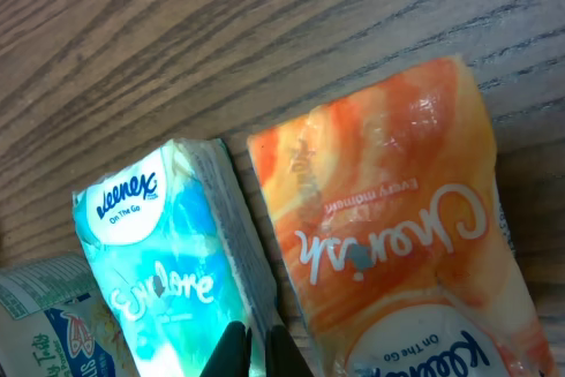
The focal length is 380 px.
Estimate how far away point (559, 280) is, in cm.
9.3
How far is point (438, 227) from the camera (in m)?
0.08
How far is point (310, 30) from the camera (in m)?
0.11
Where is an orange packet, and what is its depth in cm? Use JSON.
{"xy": [375, 167], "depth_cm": 7.9}
